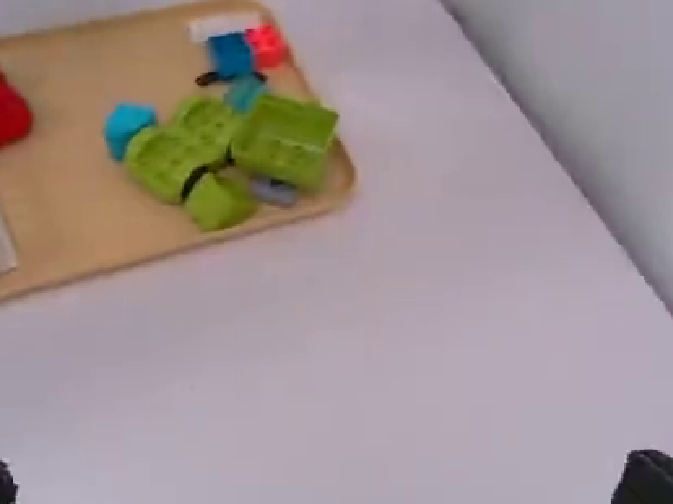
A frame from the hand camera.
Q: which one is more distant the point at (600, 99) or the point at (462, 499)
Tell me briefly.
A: The point at (600, 99) is the more distant one.
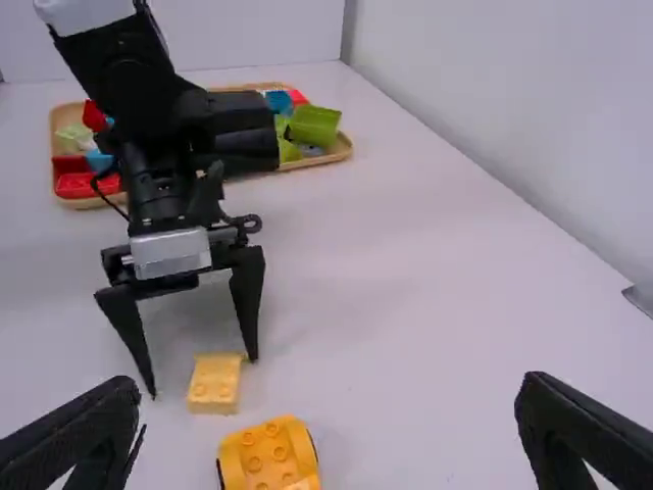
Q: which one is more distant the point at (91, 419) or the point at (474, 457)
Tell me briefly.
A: The point at (474, 457) is the more distant one.
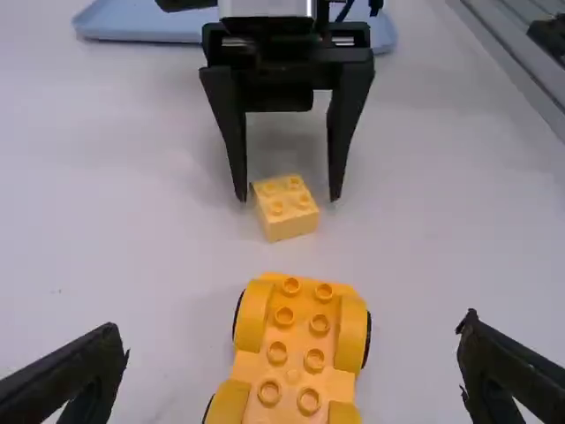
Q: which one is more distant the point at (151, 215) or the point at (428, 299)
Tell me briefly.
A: The point at (151, 215) is the more distant one.
